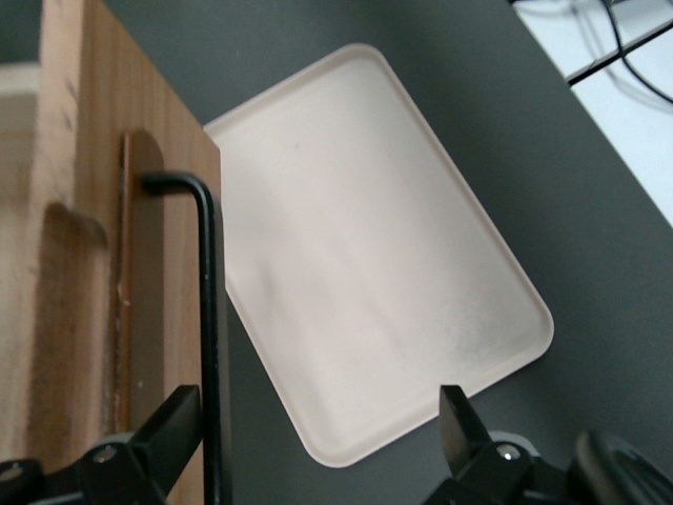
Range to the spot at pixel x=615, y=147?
16.5 in
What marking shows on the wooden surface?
Natural wood grain
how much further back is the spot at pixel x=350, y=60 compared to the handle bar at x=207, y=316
12.2 in
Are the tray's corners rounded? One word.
Yes
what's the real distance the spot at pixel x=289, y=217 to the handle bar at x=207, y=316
11.6 in
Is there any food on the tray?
No, it's empty.
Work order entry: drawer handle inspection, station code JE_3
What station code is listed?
The station code listed is JE_3.
